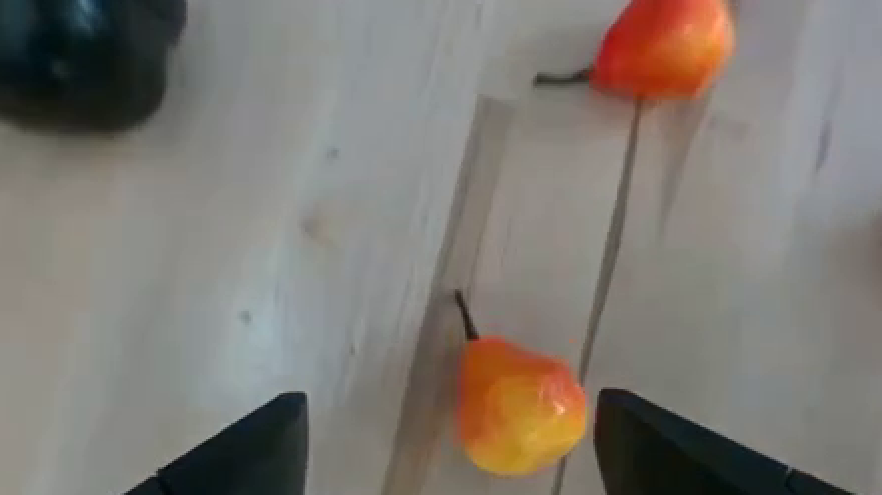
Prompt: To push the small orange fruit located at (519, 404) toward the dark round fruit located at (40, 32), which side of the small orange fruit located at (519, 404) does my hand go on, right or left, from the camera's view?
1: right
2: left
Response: 1

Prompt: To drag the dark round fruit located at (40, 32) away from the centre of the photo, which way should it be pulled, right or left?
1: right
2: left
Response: 2

